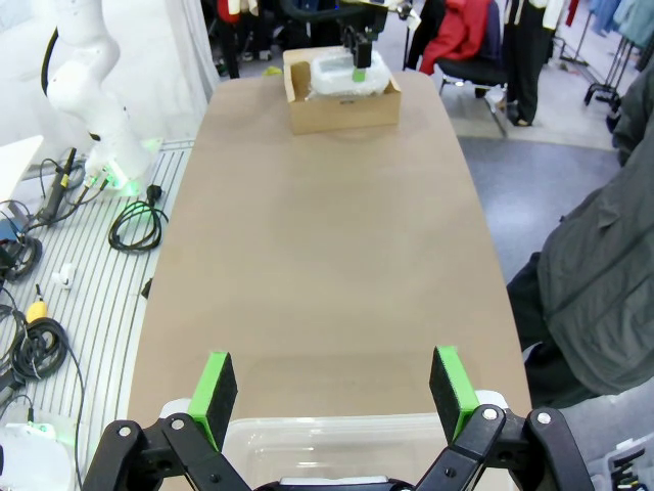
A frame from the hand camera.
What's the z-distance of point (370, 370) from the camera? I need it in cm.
50.3 cm
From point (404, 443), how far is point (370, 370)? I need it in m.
0.114 m
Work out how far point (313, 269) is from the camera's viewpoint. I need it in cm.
60.1 cm
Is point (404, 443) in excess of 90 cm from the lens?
no
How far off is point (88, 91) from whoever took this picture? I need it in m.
0.666 m
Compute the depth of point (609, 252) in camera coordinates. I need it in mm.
495 mm
